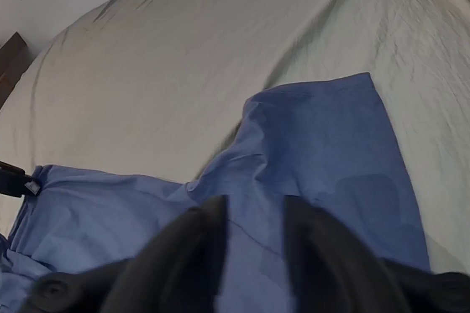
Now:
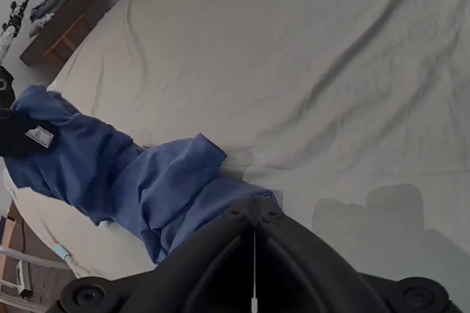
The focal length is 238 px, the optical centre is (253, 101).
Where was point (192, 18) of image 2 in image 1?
[75, 99]
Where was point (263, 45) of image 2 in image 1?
[120, 150]
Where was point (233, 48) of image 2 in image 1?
[96, 150]
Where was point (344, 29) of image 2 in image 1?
[205, 127]
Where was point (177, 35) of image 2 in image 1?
[60, 122]
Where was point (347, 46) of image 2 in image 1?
[203, 158]
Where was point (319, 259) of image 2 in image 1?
on the gripper
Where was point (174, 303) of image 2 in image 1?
on the gripper
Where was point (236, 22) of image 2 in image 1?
[105, 110]
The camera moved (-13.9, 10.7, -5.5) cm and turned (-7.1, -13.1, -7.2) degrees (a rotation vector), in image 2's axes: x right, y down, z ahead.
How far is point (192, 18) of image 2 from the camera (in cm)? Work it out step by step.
In image 1: (75, 99)
Lens distortion: too large to triangulate
Depth ≈ 60.0 cm
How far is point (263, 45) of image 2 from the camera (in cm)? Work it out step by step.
In image 1: (120, 150)
Lens distortion: too large to triangulate
Depth ≈ 40.4 cm
